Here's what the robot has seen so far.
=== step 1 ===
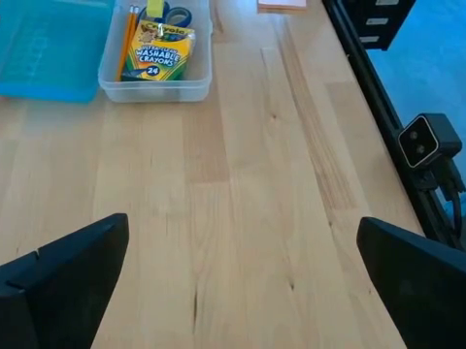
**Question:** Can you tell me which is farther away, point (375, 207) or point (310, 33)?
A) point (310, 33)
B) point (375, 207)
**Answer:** A

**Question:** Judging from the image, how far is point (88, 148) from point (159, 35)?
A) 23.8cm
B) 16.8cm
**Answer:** B

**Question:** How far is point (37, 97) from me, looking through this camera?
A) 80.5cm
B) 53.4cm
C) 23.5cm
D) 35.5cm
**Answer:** D

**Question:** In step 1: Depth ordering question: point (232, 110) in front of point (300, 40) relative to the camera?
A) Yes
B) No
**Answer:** A

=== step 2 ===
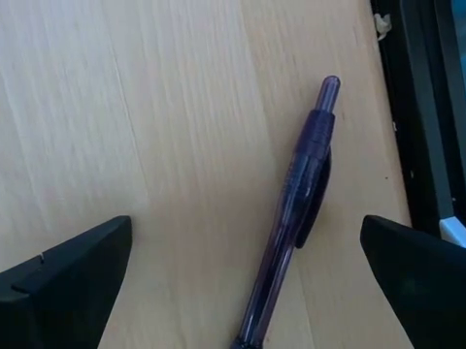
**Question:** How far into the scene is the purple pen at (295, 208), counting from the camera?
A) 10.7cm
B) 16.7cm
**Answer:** A

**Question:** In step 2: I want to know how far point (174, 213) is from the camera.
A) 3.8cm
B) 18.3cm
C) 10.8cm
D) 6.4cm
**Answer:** C

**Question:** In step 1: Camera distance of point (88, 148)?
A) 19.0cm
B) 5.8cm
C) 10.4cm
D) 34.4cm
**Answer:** D

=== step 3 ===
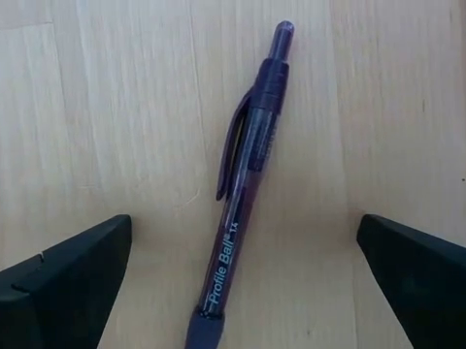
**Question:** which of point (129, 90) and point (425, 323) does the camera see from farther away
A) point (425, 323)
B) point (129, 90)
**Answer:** B

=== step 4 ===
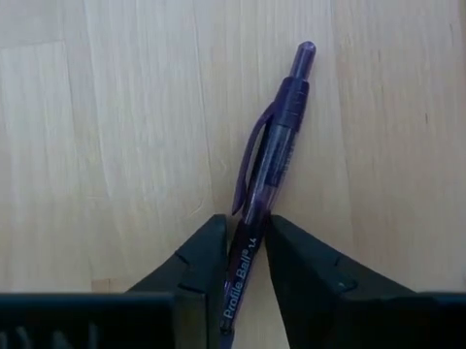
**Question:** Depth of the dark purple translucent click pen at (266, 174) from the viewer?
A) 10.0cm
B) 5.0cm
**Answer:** A

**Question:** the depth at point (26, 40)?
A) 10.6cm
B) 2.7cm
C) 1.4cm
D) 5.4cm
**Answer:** A

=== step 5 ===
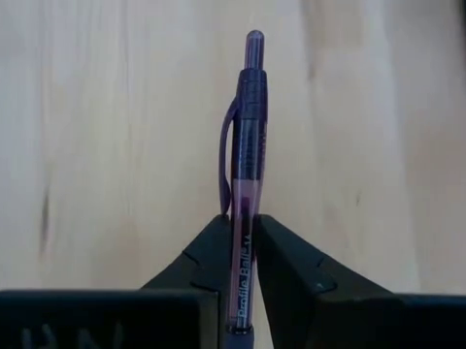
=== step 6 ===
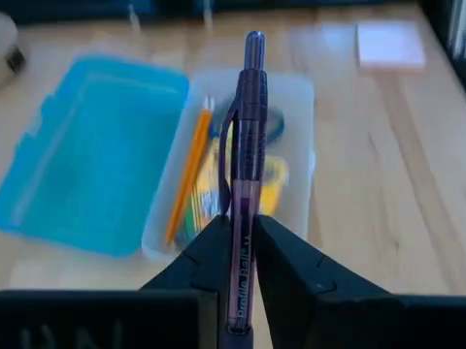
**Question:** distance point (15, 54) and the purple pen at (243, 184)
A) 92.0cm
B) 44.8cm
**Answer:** B

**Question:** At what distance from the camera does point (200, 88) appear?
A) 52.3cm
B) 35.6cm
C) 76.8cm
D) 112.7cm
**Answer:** B

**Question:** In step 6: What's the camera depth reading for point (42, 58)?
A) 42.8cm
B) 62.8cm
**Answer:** A

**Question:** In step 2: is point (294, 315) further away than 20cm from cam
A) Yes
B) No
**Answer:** B

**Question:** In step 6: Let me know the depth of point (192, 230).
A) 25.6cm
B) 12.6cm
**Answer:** A

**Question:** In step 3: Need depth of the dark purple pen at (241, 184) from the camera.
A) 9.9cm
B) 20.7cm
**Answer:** A

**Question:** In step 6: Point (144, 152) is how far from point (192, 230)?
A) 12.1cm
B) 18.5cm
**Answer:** A

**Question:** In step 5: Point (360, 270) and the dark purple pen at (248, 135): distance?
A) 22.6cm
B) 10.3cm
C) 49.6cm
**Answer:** B

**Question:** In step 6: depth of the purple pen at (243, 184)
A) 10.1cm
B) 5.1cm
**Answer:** A

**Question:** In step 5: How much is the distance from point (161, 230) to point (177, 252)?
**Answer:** 1.3cm

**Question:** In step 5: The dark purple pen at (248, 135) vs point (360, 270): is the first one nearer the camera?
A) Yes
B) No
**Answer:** A

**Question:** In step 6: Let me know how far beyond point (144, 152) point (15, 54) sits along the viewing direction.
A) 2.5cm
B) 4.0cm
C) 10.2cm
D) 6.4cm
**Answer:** D

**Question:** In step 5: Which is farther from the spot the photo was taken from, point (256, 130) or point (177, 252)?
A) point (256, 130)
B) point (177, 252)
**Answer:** B

